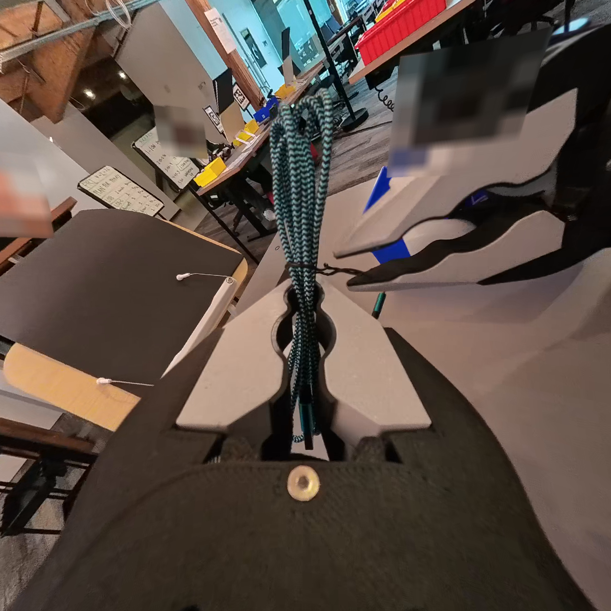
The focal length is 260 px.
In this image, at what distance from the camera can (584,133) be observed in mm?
105

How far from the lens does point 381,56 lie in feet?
4.328

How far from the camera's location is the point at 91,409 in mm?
351

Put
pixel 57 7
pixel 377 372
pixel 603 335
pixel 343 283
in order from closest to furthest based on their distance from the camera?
pixel 377 372
pixel 603 335
pixel 343 283
pixel 57 7

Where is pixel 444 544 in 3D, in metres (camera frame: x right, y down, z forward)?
(0.023, 0.039, 0.042)

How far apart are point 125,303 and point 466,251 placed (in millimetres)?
479

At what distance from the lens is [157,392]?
7.1cm

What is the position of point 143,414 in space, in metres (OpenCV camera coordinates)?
(-0.041, 0.028, 0.065)

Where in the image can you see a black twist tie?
(302, 266)

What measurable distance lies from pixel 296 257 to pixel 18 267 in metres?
0.634

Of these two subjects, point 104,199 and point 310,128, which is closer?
point 310,128

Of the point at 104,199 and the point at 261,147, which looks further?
the point at 261,147

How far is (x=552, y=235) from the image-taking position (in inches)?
4.71

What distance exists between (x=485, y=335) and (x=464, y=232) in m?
0.213

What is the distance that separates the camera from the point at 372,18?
16.231 ft

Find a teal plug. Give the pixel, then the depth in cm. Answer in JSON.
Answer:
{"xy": [305, 420], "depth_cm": 13.9}

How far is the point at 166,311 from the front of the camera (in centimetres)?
42.1

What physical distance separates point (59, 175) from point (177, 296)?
4.808 meters

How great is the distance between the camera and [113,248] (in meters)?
0.473
